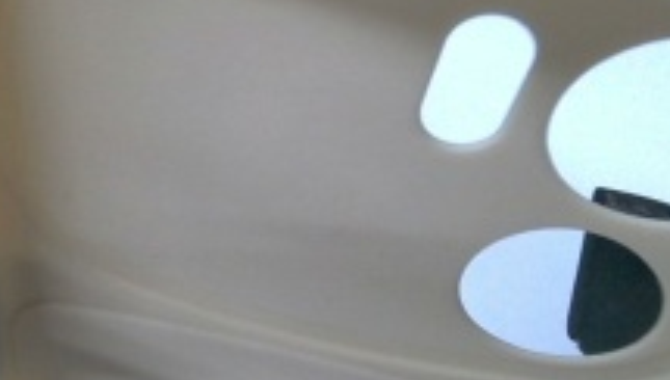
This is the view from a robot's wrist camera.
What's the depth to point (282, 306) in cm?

7.8 centimeters.

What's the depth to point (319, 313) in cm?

7.8 centimeters.

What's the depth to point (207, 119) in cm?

6.5 centimeters.

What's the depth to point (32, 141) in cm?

6.7 centimeters.

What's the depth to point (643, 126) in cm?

25.0 centimeters.

